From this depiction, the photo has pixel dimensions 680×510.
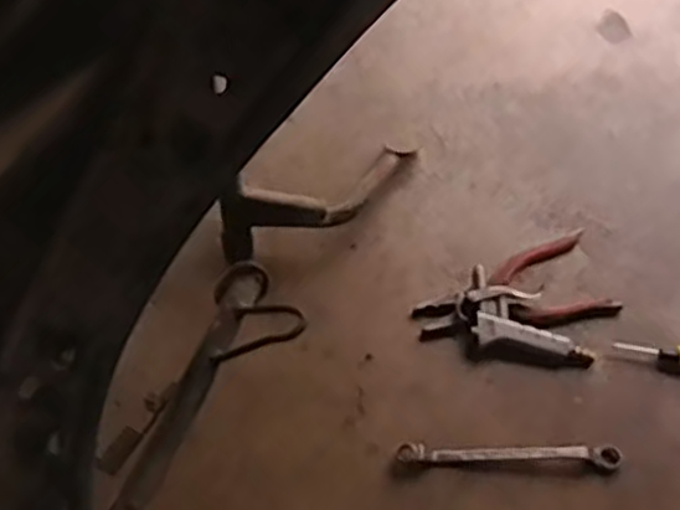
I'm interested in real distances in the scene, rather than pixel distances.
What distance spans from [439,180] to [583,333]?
0.215m

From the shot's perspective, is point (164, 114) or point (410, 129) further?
point (410, 129)

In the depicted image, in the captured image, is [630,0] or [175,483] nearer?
[175,483]

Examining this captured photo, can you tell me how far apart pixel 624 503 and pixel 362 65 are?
540mm

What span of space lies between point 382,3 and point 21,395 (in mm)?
256

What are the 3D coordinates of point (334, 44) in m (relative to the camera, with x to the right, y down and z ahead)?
(-0.003, -0.103, 0.401)

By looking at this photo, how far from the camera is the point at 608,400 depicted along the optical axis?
2.495ft

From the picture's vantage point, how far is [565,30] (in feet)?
3.280

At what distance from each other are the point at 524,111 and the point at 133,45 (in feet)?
2.067

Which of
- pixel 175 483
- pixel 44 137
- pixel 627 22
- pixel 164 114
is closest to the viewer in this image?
pixel 44 137

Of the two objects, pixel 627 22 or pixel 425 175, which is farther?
pixel 627 22

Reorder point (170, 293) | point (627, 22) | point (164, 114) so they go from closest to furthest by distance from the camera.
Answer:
point (164, 114), point (170, 293), point (627, 22)

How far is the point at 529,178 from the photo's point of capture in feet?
2.911

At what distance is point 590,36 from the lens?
995mm

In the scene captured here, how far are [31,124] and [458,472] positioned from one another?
1.636 feet

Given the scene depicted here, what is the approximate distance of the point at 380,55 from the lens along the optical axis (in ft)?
3.147

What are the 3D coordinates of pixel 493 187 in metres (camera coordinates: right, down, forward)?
(0.163, -0.071, 0.878)

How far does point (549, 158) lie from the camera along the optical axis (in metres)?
0.904

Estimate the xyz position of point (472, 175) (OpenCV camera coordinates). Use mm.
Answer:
(141, -85, 883)

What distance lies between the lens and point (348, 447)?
0.731 metres

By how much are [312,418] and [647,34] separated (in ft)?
2.086

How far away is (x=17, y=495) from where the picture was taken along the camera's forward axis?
0.374 meters

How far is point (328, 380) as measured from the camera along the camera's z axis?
2.491 ft
